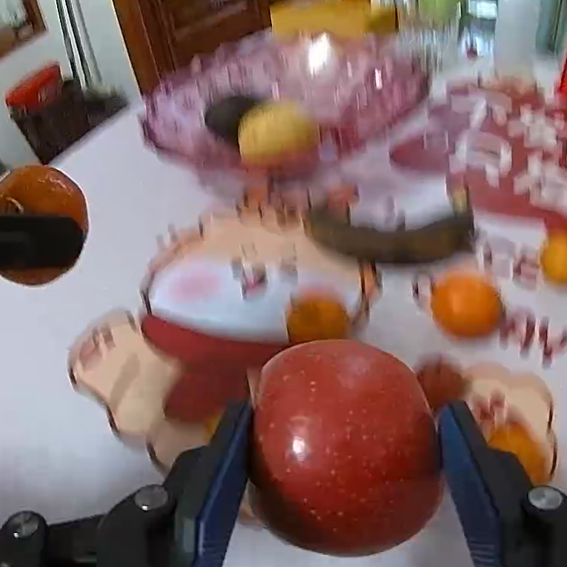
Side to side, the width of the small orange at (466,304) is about 0.045 meters.
